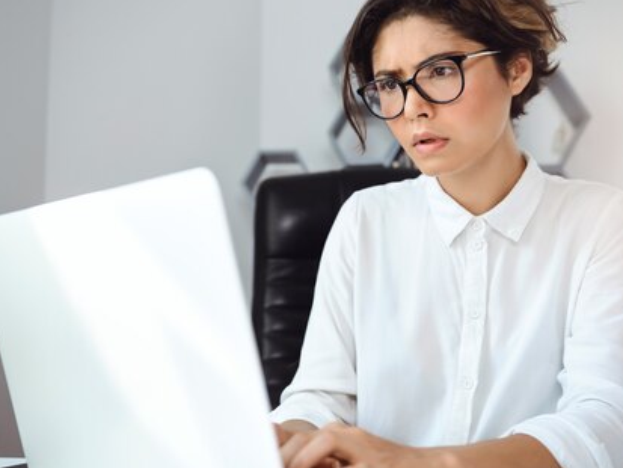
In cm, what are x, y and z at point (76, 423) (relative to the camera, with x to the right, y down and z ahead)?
(-20, 16, 68)

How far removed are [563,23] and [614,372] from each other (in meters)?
1.67

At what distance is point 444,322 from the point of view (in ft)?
4.01

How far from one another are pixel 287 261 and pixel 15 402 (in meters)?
0.97

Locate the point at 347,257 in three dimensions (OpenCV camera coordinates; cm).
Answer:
(6, 4, 131)

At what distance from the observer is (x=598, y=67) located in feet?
7.98

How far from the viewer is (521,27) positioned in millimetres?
1182

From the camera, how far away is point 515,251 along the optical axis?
1.22 meters

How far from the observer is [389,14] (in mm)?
1214

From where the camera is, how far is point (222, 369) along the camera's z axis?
0.48m

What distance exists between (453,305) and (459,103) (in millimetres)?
307

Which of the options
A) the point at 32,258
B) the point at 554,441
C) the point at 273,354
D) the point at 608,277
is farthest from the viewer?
the point at 273,354

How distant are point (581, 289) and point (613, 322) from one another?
9cm

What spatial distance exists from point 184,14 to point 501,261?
1.64 m

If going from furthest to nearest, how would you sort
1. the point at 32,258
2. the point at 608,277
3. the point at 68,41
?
the point at 68,41 > the point at 608,277 > the point at 32,258

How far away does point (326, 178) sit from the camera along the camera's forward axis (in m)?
1.70

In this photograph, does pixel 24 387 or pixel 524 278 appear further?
pixel 524 278

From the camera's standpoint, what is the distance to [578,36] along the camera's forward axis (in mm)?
2447

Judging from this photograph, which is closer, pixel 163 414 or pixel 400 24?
pixel 163 414

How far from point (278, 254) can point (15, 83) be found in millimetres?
1001

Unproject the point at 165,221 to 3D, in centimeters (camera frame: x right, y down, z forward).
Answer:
(-9, -1, 51)

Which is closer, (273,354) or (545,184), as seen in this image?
(545,184)

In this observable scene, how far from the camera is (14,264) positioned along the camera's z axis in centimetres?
71
